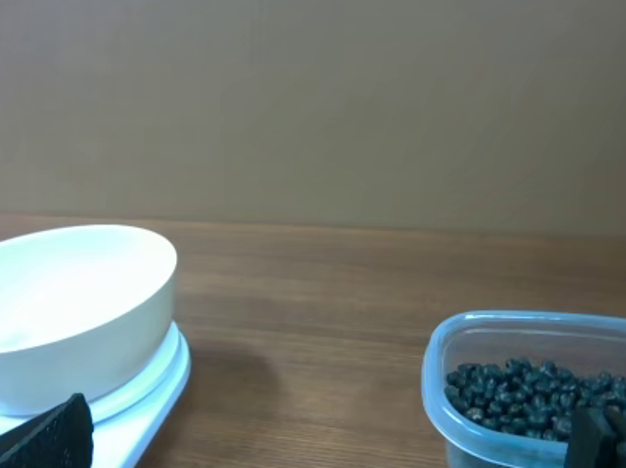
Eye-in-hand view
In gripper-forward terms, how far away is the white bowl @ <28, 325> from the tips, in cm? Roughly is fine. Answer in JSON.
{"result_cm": 25}
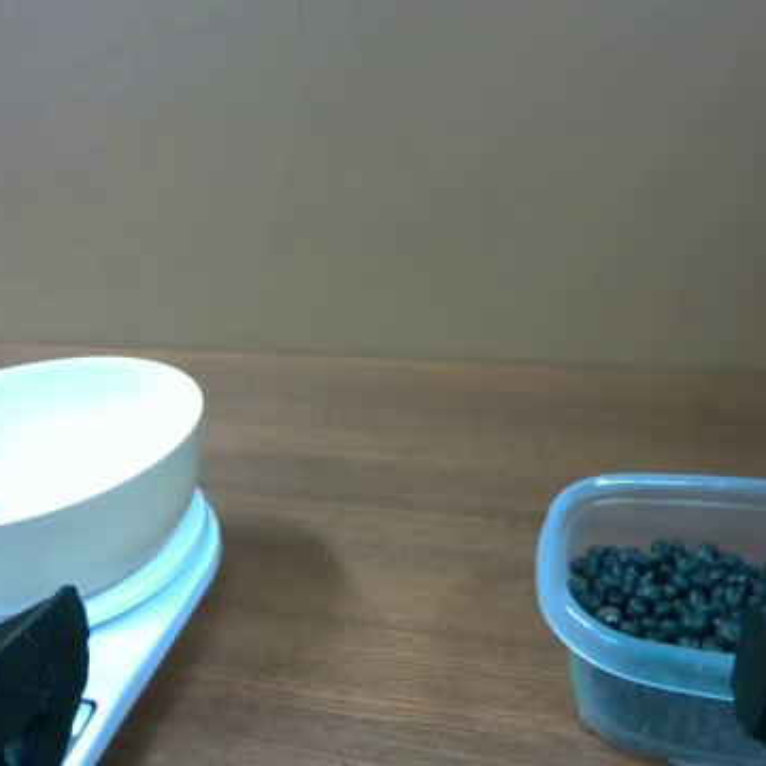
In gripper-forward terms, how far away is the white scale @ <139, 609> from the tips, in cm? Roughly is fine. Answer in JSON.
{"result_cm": 18}
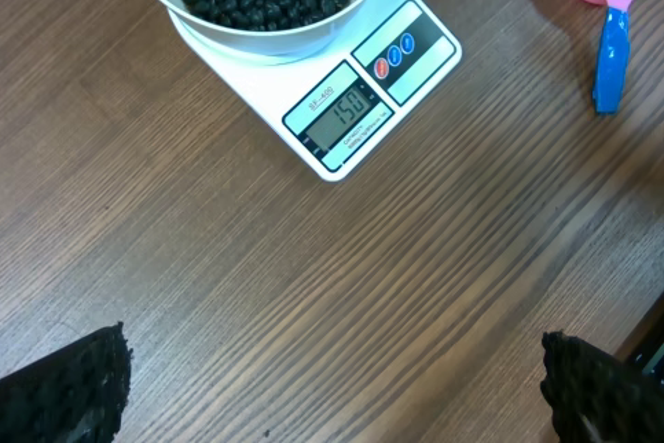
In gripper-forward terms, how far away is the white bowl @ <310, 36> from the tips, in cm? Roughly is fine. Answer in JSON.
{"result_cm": 21}
